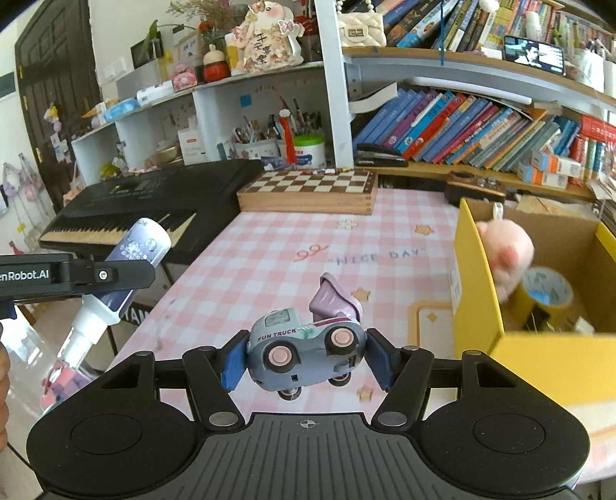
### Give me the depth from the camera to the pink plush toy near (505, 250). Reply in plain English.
25.4 cm.

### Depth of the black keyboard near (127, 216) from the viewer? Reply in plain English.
65.6 cm from the camera.

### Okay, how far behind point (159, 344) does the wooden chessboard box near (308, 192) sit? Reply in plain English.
21.2 cm.

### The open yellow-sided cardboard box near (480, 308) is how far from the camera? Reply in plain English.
Somewhere near 20.5 cm.

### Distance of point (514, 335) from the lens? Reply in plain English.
It's roughly 14.8 cm from the lens.

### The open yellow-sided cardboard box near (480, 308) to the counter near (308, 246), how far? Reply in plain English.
Estimated: 30.9 cm.

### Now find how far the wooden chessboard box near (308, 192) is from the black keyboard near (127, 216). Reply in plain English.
Looks like 50.2 cm.

